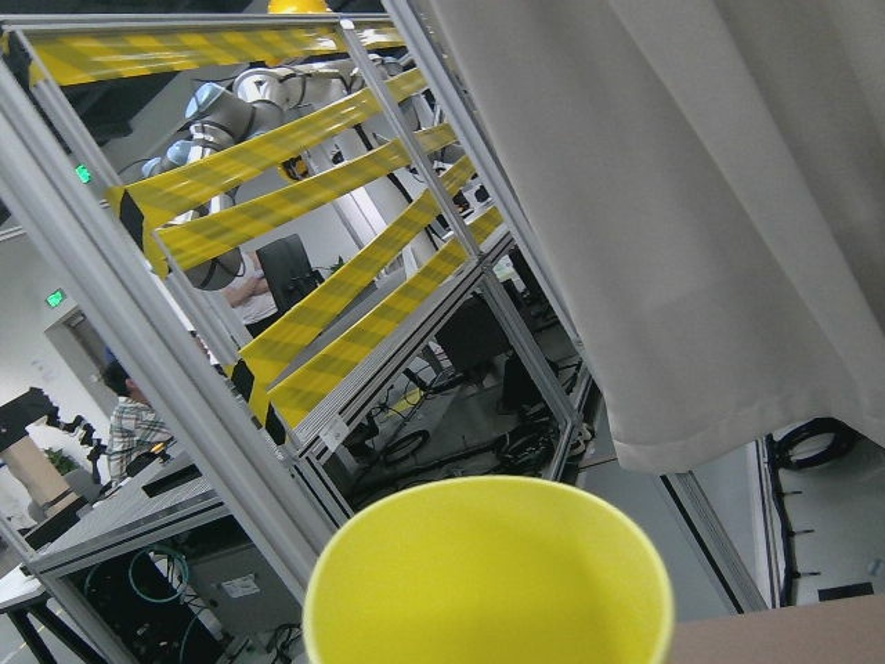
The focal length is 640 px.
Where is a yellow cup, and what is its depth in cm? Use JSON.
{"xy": [465, 570], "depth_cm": 17.7}
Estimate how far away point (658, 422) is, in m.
0.91
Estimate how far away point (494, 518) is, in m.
0.17
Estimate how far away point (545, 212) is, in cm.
84.5
